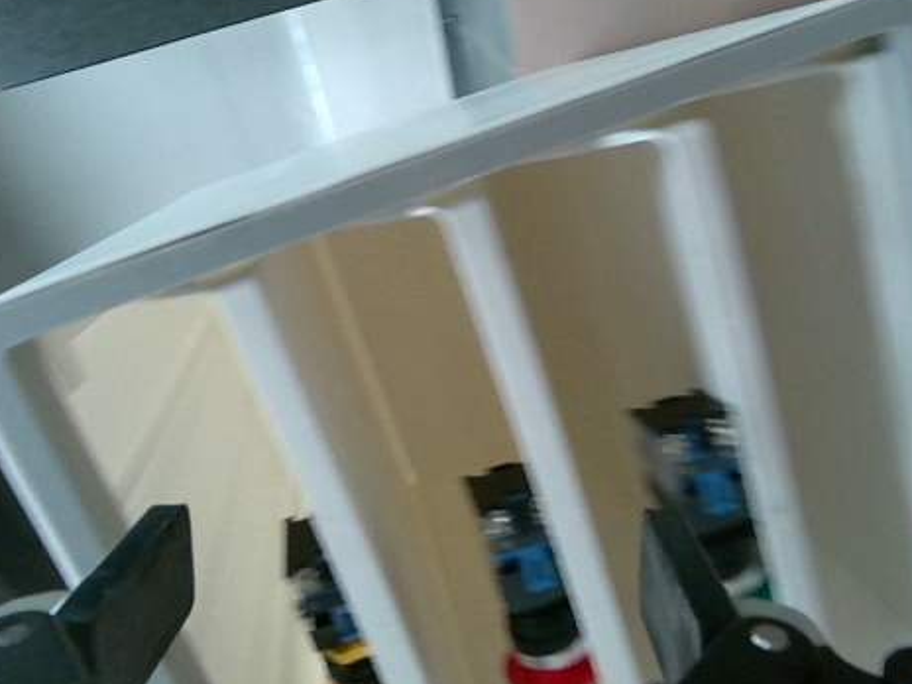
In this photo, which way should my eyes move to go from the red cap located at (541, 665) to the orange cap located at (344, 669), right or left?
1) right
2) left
2)
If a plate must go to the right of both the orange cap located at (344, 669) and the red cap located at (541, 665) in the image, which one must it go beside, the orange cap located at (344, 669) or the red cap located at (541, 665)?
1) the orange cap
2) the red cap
2)
